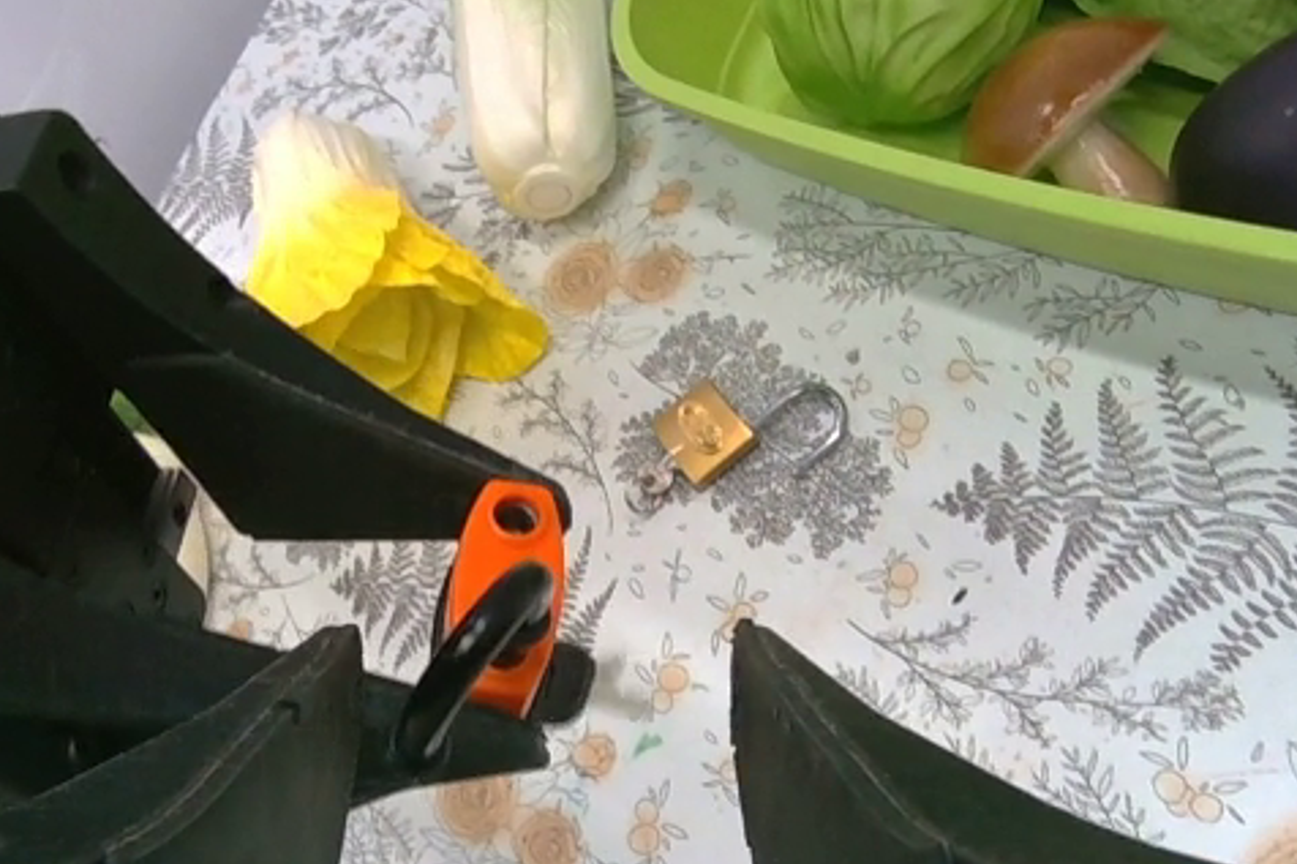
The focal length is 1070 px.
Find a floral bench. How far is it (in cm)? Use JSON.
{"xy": [1099, 557], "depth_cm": 34.7}
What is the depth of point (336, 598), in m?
0.52
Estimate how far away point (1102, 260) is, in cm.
35.7
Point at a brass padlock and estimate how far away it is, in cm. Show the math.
Pixel: (712, 432)
Edges: (671, 458), (732, 409)
Span in pixels = √((732 − 671)² + (458 − 409)²) = 78 px
Physical span ≈ 3.1 cm
Distance = focal length × physical span / span in pixels = 1070 × 3.1 / 78 = 42.5 cm
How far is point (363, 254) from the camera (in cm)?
44.7
